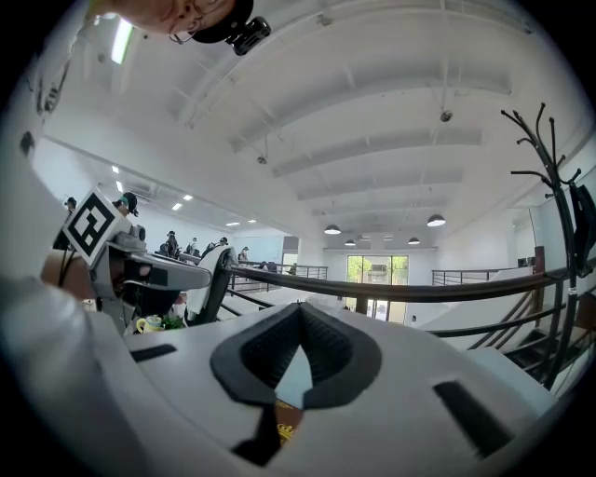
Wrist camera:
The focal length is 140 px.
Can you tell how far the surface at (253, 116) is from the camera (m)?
2.195 m
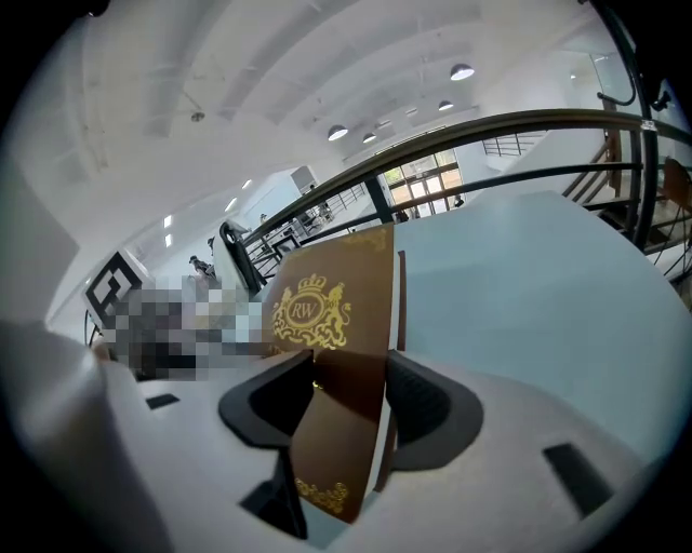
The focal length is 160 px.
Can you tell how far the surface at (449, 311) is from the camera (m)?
0.223 m
